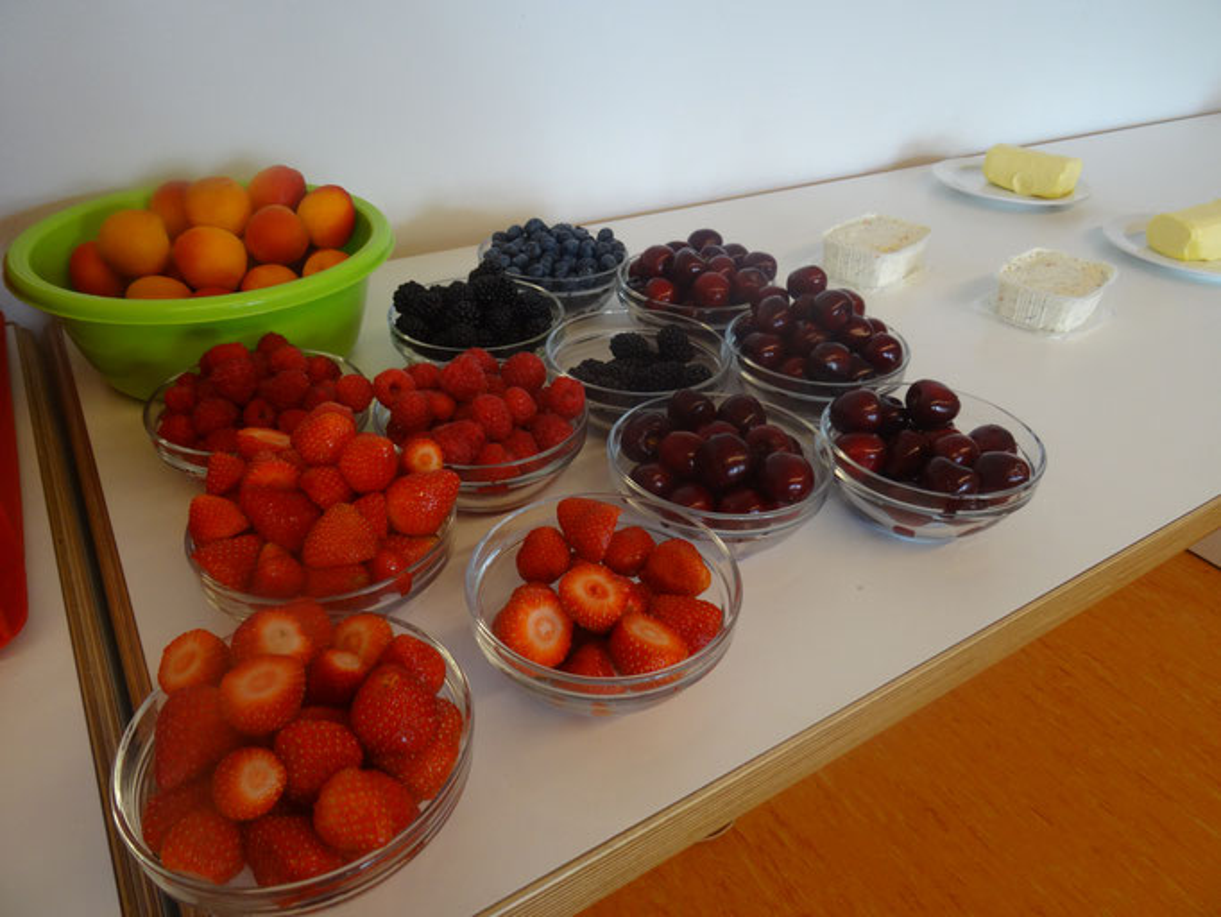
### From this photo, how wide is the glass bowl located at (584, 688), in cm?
Approximately 12.9 cm.

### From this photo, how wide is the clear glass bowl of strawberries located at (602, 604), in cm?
Approximately 12.6 cm.

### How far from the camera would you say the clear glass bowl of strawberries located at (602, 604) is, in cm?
It's about 44.8 cm away.

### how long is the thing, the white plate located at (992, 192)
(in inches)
Roughly 6.8 in at its longest.

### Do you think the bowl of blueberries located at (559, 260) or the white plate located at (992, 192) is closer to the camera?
Should be the bowl of blueberries.

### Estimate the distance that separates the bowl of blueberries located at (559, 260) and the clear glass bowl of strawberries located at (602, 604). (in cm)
Looks like 37.6 cm.

